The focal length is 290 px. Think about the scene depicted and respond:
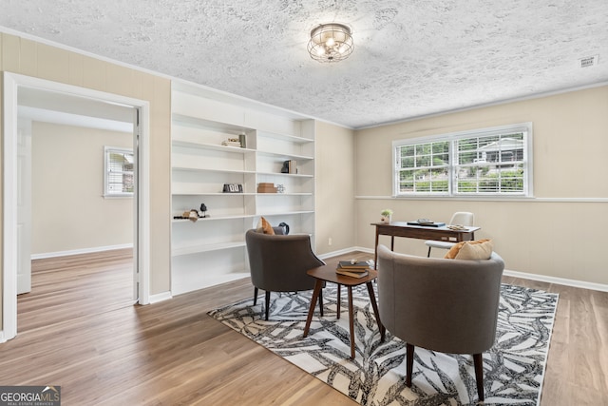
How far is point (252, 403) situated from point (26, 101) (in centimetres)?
426

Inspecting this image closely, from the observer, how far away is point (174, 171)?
3.73 meters

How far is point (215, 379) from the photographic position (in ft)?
6.18

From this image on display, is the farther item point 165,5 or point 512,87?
point 512,87

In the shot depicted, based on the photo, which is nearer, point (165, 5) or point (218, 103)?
point (165, 5)

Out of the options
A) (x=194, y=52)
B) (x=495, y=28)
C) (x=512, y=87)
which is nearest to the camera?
(x=495, y=28)

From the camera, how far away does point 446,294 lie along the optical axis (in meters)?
1.59

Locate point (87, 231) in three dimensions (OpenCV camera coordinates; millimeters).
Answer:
(-4458, 588, 5949)

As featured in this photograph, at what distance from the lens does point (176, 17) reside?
2.21 m

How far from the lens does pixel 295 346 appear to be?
2275mm

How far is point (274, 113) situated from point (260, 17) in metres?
2.54

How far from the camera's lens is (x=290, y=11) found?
2.12 metres

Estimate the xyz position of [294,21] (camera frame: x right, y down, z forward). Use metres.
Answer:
(-0.08, -1.41, 2.24)

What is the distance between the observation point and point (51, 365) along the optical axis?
2031 mm

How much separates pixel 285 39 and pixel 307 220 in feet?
10.7

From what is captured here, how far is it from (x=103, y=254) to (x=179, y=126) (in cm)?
379

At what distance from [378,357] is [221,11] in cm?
279

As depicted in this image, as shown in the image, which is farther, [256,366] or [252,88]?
[252,88]

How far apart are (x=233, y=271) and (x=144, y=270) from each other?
1418 millimetres

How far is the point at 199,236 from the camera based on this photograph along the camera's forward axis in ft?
13.0

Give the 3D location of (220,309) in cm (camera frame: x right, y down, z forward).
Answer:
(-87, 111, 302)

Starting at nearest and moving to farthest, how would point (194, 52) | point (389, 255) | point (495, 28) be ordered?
point (389, 255)
point (495, 28)
point (194, 52)

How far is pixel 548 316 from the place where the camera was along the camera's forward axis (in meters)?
2.81
